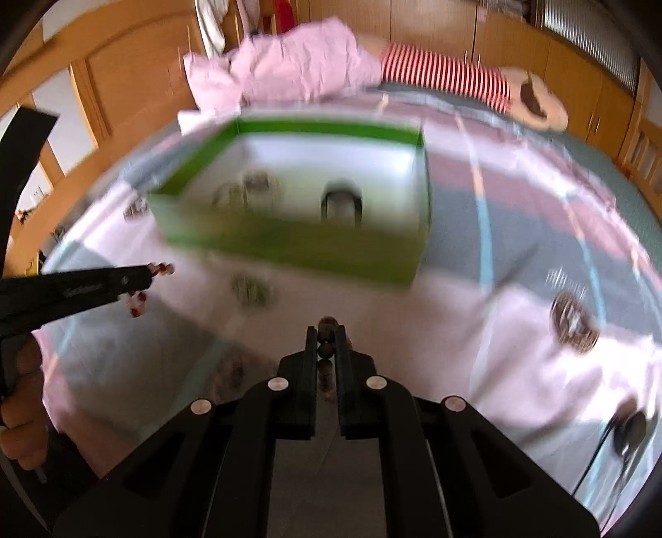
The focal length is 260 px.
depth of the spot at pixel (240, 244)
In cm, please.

22.7 centimeters

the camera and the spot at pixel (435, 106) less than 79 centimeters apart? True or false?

True

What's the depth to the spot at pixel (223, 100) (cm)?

45.5 centimeters

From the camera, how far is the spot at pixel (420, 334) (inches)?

7.6 inches

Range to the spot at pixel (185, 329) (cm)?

20.1 centimeters

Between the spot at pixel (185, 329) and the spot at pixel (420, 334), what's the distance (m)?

0.204 meters

